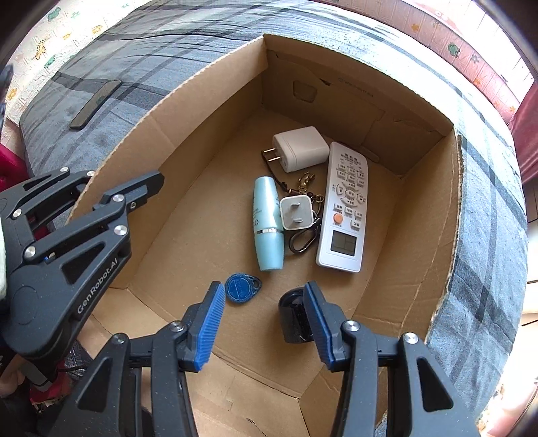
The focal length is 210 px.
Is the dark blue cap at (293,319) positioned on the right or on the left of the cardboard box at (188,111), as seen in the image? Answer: right
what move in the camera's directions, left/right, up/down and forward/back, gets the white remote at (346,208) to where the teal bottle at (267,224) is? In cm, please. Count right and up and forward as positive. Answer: [-7.3, -1.5, -0.7]
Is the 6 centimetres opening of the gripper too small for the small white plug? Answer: No
